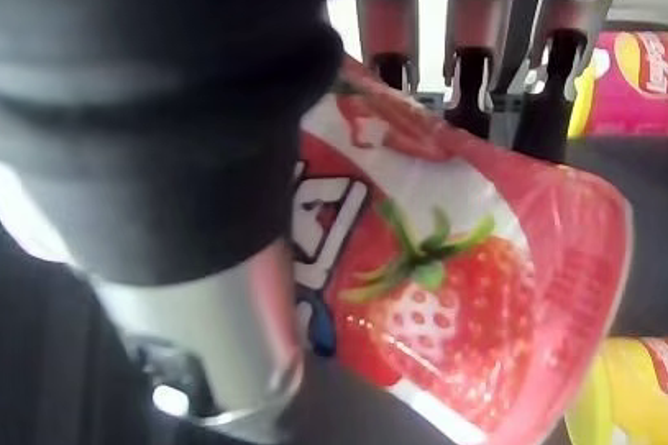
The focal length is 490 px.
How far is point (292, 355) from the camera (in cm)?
7.9
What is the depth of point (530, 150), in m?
0.133
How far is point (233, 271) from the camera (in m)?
0.065
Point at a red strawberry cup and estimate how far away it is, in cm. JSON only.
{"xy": [460, 261], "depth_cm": 9.1}
